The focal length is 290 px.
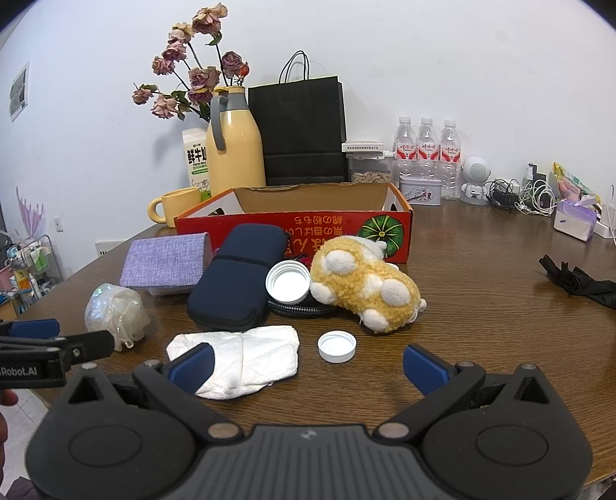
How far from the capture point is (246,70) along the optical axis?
1.866 feet

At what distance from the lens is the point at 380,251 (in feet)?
0.998

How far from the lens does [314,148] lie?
0.706m

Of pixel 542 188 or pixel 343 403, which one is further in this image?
pixel 542 188

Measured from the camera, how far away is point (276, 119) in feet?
2.327

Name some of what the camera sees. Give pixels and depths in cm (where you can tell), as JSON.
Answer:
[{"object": "navy zip case", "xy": [235, 277], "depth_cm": 26.8}, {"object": "crumpled iridescent plastic wrap", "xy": [115, 312], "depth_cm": 20.7}, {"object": "small robot toy", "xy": [475, 179], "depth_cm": 67.9}, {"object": "white crumpled tissue", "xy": [243, 356], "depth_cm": 20.7}, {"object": "red cardboard box", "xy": [294, 228]}, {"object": "yellow-and-white plush toy", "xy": [368, 284], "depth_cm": 22.9}]

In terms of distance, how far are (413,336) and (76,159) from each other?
154.8 cm

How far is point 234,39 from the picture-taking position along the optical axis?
72.5 cm

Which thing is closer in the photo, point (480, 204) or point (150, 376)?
point (150, 376)

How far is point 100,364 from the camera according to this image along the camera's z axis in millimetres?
206

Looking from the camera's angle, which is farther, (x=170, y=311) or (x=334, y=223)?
(x=334, y=223)

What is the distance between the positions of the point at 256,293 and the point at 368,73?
733mm

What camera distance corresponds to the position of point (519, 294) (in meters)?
0.271

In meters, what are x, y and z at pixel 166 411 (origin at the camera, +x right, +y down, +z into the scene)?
(-0.037, 0.041, 0.060)

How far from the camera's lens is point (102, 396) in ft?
0.190

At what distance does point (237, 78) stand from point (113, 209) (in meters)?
0.860

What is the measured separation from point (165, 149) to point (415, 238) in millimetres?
906

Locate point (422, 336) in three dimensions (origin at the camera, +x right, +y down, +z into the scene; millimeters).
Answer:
(100, 73, 230)
